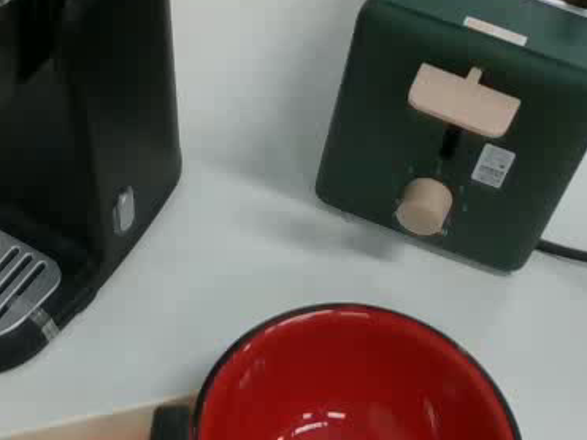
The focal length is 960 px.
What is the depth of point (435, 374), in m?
0.480
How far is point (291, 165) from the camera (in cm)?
61.1
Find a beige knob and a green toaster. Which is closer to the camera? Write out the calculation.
Beige knob: at (424, 208), depth ~ 52.3 cm
Green toaster: at (491, 38), depth ~ 44.9 cm
Compare the depths: 44.9 < 52.3
Answer: green toaster
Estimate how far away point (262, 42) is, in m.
0.669
